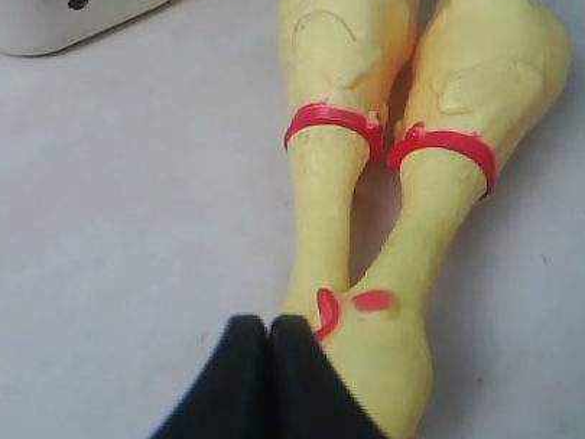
1. the depth at the point at (136, 230) (centimetres)?
37.6 cm
2. From this vantage point, how far off is the point at (158, 210) (centimetres)?
38.3 cm
3. what is distance of the point at (176, 142) to the camera
In centimetres, please.
41.0 cm
4. What is the depth value of the point at (319, 213) (centimetres)?
32.9 cm
5. depth of the point at (149, 353)
In centimetres, please.
33.8 cm
6. Who is nearer to the camera, the point at (353, 276) or the point at (123, 84)?
the point at (353, 276)
